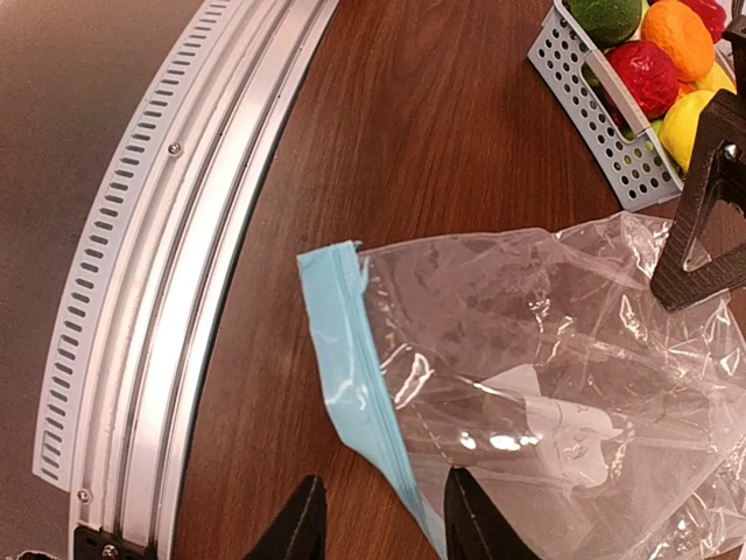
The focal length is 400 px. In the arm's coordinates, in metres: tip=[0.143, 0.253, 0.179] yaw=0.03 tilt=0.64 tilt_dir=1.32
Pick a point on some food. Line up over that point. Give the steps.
Food: pixel (610, 22)
Going straight down, the gripper lands at: (333, 408)
Error right in the image ≈ 0.208 m
Error up in the image ≈ 0.283 m
Image right, in the arm's axes = (cos(yaw), sin(yaw)) = (cos(0.03), sin(0.03)) = (1.000, 0.030)
Image up, in the arm's axes = (-sin(yaw), cos(yaw)) = (-0.030, 1.000)
Move = error right × image right + error up × image up = 0.208 × (1.000, 0.030) + 0.283 × (-0.030, 1.000) = (0.200, 0.289) m
New position = tip + move = (0.143, 0.253) + (0.200, 0.289) = (0.343, 0.542) m
Distance to move = √(0.200² + 0.289²) = 0.351 m
Lined up already (within 0.02 m)? 0.351 ≥ 0.02, so no
